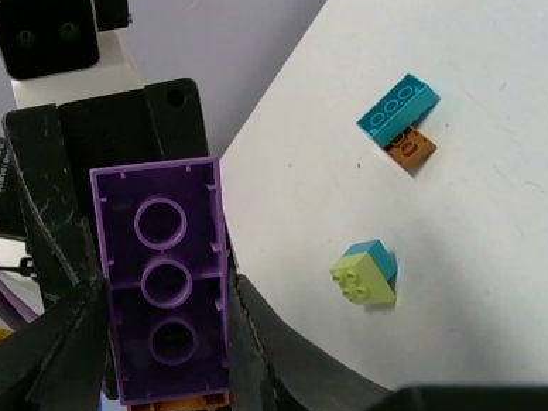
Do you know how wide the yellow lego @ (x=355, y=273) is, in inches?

About 1.4 inches, judging by the image.

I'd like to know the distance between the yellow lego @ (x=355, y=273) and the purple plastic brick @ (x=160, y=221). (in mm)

342 millimetres or so.

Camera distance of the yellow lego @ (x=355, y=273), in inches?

It's roughly 17.7 inches from the lens.

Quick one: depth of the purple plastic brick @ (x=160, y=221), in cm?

That's 14.1 centimetres.

